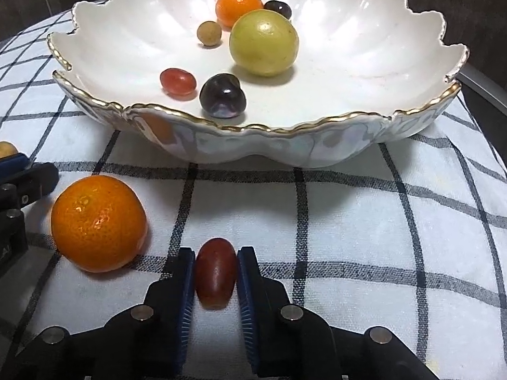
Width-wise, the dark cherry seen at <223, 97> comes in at 1 inch.
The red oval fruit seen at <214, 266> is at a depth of 5 inches.
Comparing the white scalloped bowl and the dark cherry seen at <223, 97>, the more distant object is the white scalloped bowl.
